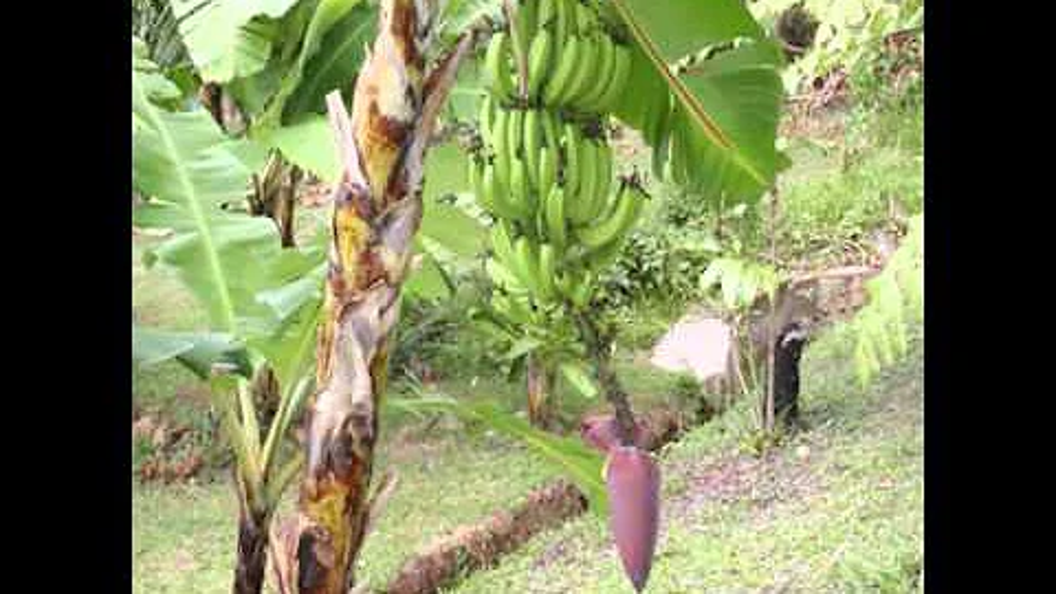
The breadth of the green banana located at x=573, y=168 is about three centimetres.
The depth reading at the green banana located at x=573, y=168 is four hundred thirty centimetres.
